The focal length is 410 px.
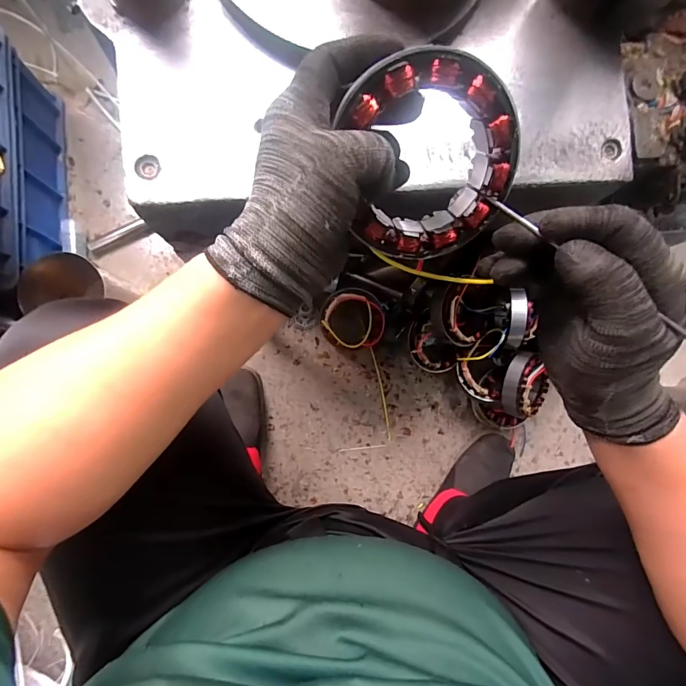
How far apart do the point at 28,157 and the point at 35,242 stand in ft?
0.446

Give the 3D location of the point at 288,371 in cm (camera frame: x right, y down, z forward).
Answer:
(-10.6, 5.6, 78.6)

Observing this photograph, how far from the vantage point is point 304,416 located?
786 millimetres

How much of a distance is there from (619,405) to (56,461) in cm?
33.7

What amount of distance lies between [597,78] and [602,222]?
264 millimetres

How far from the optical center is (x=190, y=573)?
362 millimetres

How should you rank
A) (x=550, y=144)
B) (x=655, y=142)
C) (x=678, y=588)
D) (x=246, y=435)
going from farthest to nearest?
(x=246, y=435) → (x=655, y=142) → (x=550, y=144) → (x=678, y=588)

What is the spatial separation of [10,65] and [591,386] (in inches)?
35.61

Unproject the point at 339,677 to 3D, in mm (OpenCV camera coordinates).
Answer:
(-2, 192, 228)

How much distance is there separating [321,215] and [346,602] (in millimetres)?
250

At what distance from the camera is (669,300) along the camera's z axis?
0.231 m

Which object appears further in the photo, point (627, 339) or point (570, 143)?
point (570, 143)

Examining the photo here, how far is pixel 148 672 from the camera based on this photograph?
0.209m

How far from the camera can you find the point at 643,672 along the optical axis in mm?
329

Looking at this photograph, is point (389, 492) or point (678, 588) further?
point (389, 492)

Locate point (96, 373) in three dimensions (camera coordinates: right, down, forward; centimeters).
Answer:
(-14.0, 1.8, 23.4)

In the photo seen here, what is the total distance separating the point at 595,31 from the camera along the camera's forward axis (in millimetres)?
404

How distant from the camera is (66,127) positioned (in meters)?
0.795

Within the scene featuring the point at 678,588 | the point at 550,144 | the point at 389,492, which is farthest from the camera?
the point at 389,492

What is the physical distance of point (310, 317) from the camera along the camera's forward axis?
792 mm

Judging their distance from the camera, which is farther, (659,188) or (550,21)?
(659,188)

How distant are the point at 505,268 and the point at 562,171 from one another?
7.46 inches

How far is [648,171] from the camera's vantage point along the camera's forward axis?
1.655 ft
